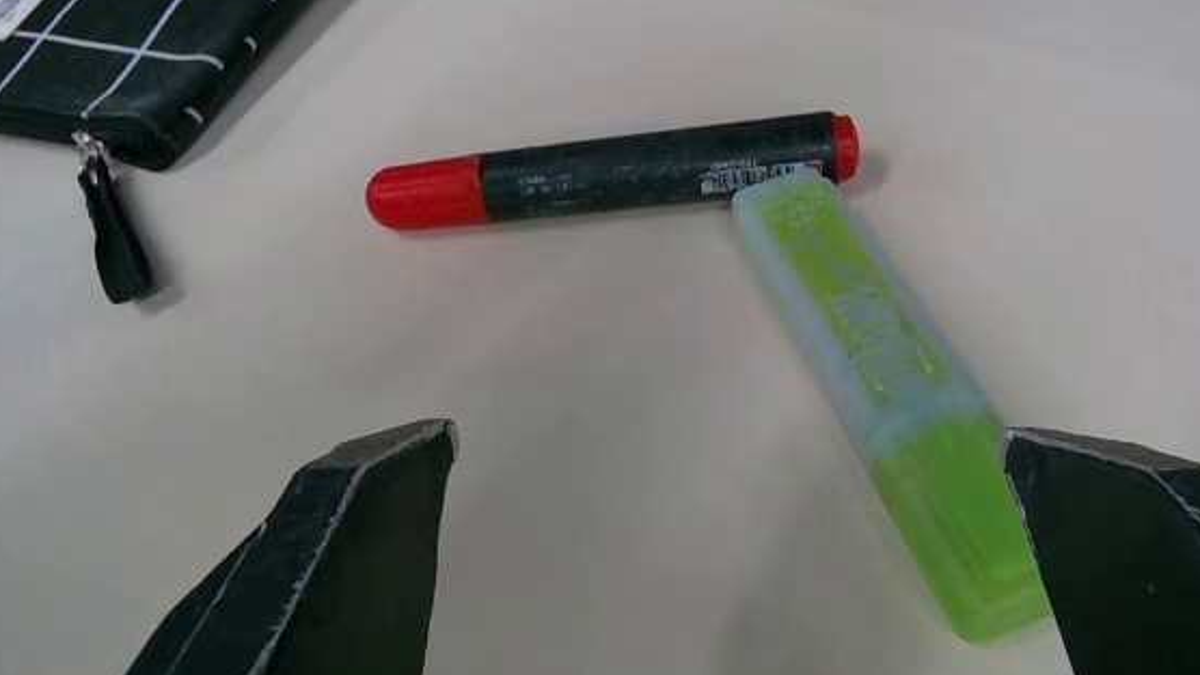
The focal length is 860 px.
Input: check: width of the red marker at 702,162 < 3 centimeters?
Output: Yes
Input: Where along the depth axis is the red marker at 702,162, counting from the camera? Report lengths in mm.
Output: 213
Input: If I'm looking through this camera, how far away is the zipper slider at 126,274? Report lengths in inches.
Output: 8.8
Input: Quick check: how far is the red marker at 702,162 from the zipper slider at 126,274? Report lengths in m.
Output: 0.155
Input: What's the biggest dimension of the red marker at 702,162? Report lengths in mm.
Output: 126
